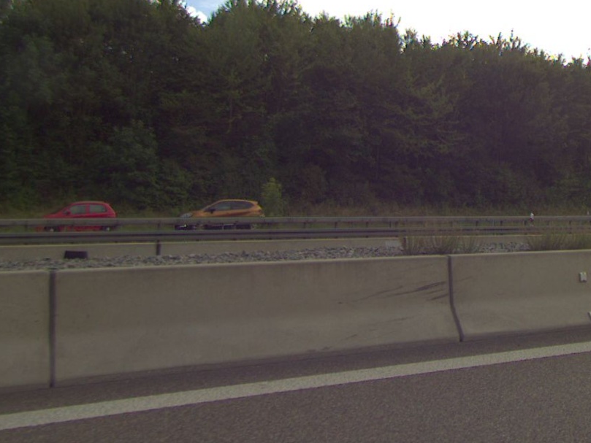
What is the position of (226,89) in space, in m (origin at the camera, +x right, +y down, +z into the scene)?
(-4.62, -8.88, 51.23)

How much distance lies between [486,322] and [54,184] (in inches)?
523

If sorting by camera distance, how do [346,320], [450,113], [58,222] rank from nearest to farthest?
[346,320] < [58,222] < [450,113]

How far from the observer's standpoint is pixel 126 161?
4662cm

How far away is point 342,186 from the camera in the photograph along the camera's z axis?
53002 mm

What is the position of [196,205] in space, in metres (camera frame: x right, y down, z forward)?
(-6.10, -1.05, 48.13)

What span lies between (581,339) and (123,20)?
4860 cm

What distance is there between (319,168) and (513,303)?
47729mm

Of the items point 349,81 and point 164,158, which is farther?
point 349,81

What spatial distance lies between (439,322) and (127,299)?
2.80 m

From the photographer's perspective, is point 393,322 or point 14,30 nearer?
point 393,322

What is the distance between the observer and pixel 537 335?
22.7 feet

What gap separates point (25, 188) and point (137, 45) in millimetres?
34369

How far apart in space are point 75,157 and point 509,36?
45.0 meters

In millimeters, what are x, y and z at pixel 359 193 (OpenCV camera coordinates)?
(4813, -1946, 52908)

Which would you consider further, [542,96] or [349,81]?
[542,96]

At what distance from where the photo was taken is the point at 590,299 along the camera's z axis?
7.56 meters

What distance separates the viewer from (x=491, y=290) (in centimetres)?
716

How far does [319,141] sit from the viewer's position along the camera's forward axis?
51.1 metres

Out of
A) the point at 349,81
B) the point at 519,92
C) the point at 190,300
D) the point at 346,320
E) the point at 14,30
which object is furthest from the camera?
the point at 519,92

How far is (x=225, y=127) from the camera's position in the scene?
5234 cm

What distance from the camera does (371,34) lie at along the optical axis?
61.3 m

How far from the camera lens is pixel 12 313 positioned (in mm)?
5680
